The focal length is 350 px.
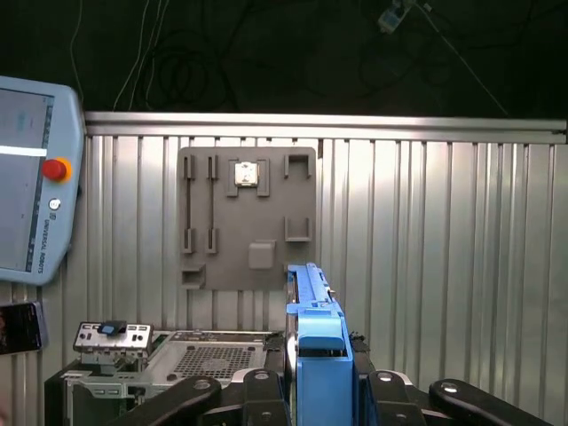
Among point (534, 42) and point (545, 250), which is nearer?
point (545, 250)

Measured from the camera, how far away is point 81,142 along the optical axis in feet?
1.68

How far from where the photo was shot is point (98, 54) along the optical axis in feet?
4.53

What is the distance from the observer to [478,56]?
1.35m

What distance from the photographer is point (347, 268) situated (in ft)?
1.79

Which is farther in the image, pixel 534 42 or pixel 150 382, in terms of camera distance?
pixel 534 42

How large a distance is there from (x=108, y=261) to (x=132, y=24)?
1213 millimetres

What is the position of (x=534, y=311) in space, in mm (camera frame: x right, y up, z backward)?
(395, -149, -546)

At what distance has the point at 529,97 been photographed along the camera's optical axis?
53.53 inches

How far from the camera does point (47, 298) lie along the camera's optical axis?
1.802 feet

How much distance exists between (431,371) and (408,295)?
12.6cm

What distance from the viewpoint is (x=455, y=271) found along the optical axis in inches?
21.44

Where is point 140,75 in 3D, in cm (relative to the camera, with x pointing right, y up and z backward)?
(-56.5, 55.9, -137.5)

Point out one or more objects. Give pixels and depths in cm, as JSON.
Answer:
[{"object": "disk", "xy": [316, 325], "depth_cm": 13.8}, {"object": "teach pendant", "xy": [27, 177], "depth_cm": 51.2}]

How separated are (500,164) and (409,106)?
0.91 meters

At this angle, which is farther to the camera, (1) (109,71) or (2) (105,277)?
(1) (109,71)

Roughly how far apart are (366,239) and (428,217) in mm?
102

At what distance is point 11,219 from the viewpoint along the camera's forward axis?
515mm
